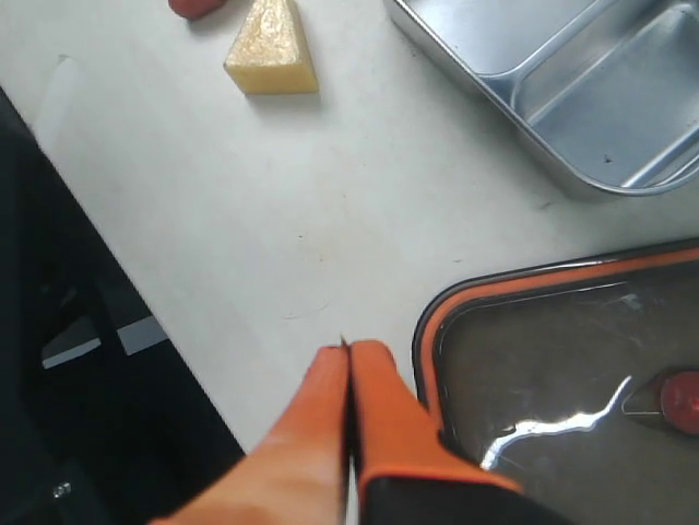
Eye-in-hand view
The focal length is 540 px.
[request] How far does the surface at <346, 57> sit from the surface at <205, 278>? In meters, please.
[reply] 0.17 m
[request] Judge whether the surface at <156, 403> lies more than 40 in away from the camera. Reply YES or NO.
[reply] NO
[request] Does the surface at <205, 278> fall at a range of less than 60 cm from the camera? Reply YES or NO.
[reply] YES
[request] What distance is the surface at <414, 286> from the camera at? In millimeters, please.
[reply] 309 mm
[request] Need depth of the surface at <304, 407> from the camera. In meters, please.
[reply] 0.09 m
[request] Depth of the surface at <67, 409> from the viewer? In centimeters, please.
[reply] 46 cm
